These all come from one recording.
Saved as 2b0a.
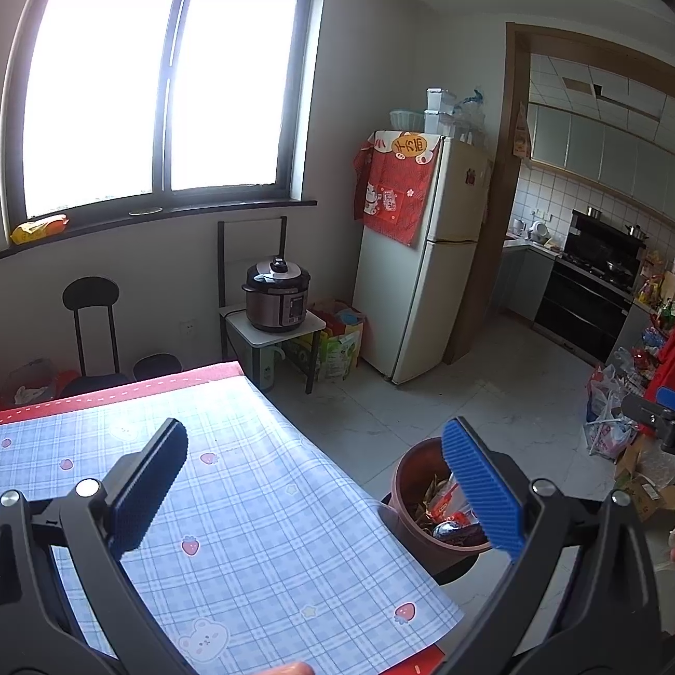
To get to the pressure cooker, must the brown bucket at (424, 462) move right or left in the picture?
left
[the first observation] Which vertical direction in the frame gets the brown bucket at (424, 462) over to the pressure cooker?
up
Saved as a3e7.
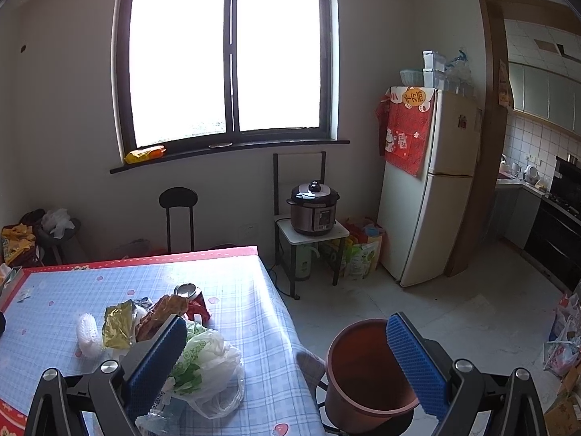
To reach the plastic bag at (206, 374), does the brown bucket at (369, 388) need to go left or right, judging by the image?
left
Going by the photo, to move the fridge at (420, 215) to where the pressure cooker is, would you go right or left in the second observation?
left
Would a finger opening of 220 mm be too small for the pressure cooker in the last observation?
yes
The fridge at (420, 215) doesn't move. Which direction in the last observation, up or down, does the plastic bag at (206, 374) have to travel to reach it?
up
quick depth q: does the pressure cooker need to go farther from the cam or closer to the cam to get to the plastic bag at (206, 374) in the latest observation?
closer
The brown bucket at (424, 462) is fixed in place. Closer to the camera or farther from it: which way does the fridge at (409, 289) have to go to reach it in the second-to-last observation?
closer
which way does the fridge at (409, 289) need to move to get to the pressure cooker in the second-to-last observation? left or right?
left
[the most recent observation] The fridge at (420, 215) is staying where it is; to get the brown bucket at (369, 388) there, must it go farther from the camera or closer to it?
farther
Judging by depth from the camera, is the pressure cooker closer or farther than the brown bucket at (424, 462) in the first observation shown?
farther
